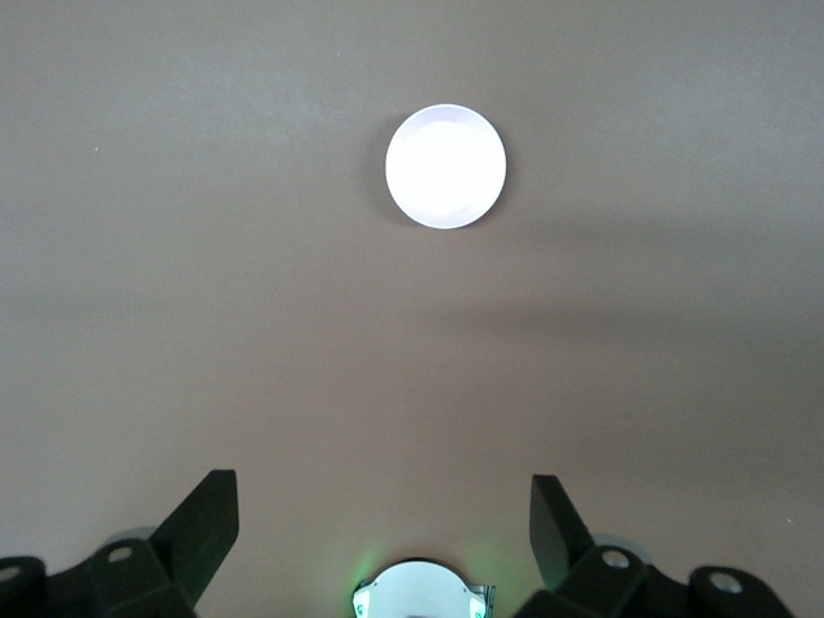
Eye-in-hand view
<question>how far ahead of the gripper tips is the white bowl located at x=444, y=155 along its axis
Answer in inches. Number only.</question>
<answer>15.3</answer>
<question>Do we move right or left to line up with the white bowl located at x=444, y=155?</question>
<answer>right</answer>
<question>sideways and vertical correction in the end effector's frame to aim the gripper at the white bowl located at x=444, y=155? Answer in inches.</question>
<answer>1.6 right and 7.9 up</answer>
